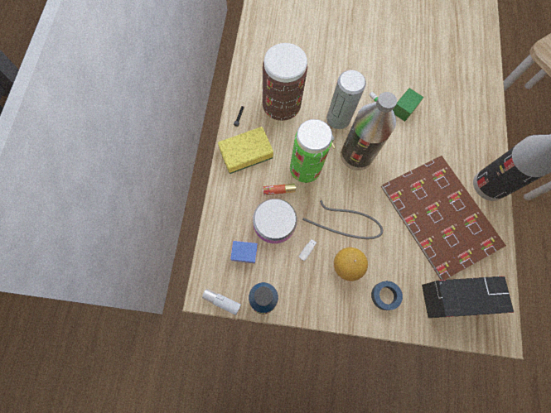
Query: How far is the sponge at column 245, row 150 from where the picture was taken? I need it in millimetres. No need to be exact.
Result: 752 mm.
Query: What depth would a depth sensor at the camera report for the bottle at column 524, row 164? I need it in millimetres. No need to be exact.
Result: 639 mm.
Query: For this image, is the camera closer to the spot at column 460, row 112 or not, when compared with the can at column 274, row 220? Answer yes or no.
Result: No.
Query: What's the distance from my viewpoint to the spot at column 440, row 328? I need it in millimetres. No need to be exact.
Result: 687 mm.
Query: Need depth of the spot at column 490, row 199 from the camera. I need it in millimetres. No need to be exact.
Result: 765 mm.
Query: Need depth of the spot at column 31, row 112 from the camera. I need it in millimetres. No need to be exact.
Result: 512 mm.
Query: What's the distance from my viewpoint to the spot at column 472, row 199? I need it in millimetres. No need to be exact.
Result: 757 mm.
Query: Estimate how far from the lens the spot at column 405, row 223 is. I need it in millimetres. No need to be exact.
Result: 746 mm.
